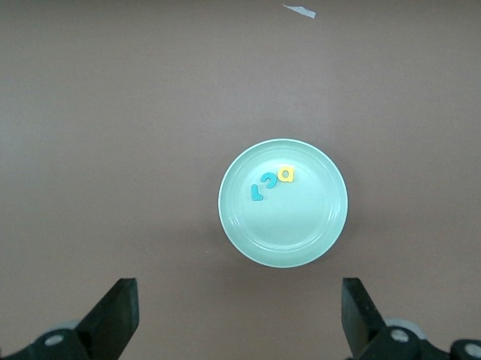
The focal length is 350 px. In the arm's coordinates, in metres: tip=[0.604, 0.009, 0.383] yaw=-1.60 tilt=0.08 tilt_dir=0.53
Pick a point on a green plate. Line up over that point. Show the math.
Green plate: at (282, 195)
Going straight down, the gripper lands at: (267, 188)
Error right in the image ≈ 0.024 m
Error up in the image ≈ -0.011 m
Image right, in the arm's axes = (cos(yaw), sin(yaw)) = (cos(-1.60), sin(-1.60)) = (-0.029, -1.000)
Image up, in the arm's axes = (-sin(yaw), cos(yaw)) = (1.000, -0.029)
Move = error right × image right + error up × image up = 0.024 × (-0.029, -1.000) + (-0.011) × (1.000, -0.029) = (-0.012, -0.024) m
Target = tip + move = (0.604, 0.009) + (-0.012, -0.024) = (0.592, -0.015) m
Length of the move = √((-0.012)² + (-0.024)²) = 0.027 m
Already lined up (within 0.02 m)? 0.027 ≥ 0.02, so no
